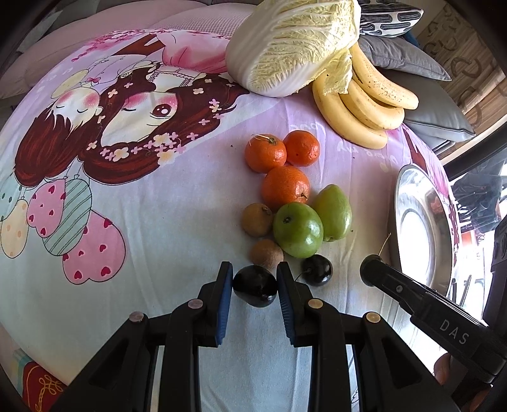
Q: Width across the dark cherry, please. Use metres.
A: It's about 0.028 m across.
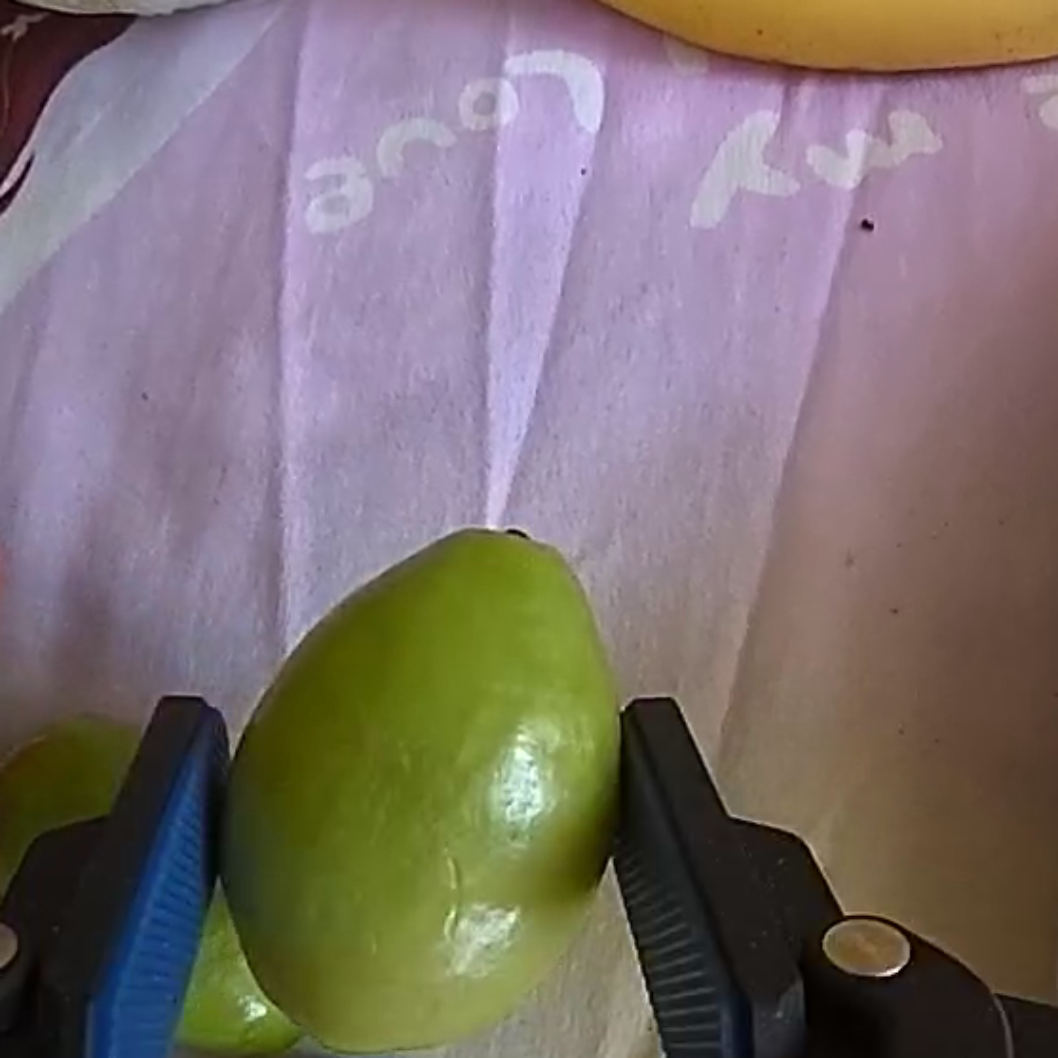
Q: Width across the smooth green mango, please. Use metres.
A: It's about 0.037 m across.
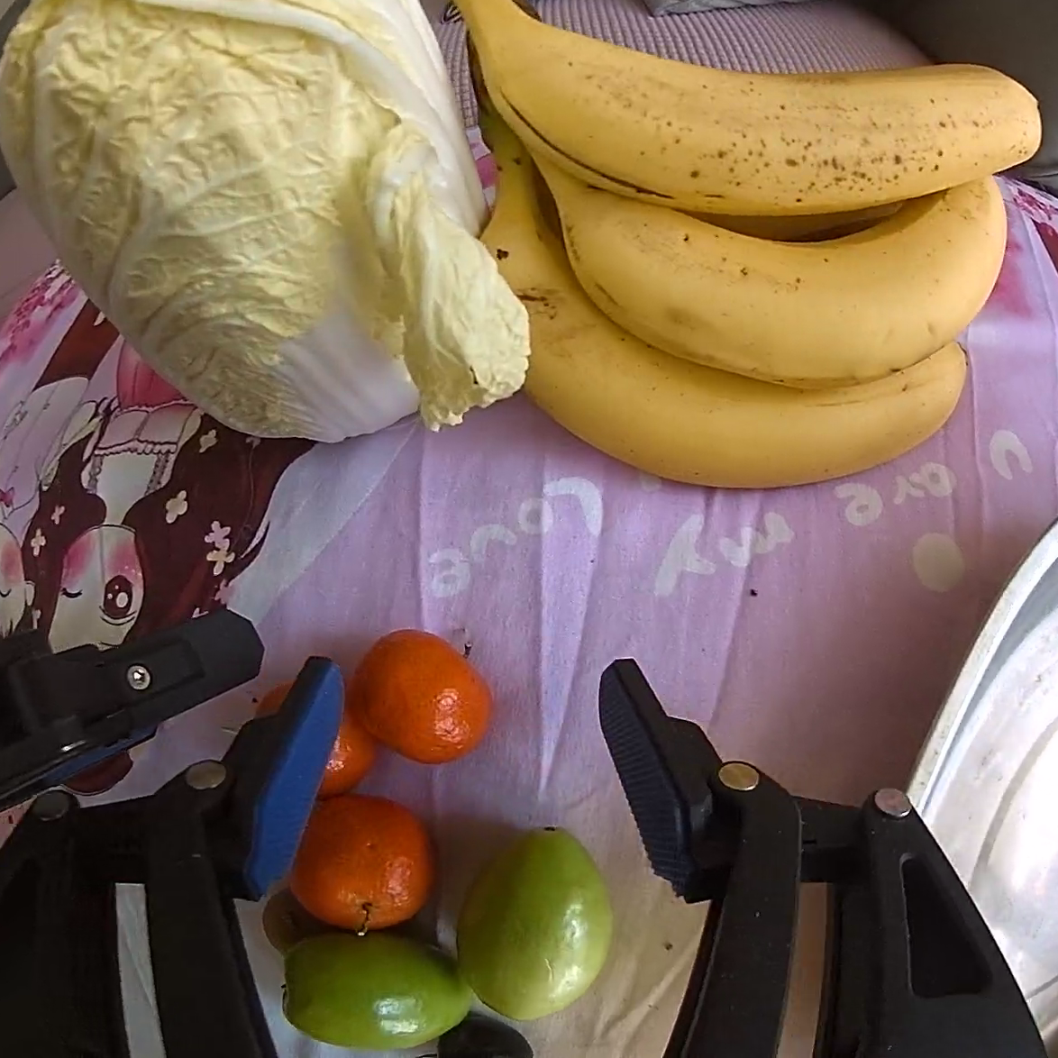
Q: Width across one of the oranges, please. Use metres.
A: It's about 0.036 m across.
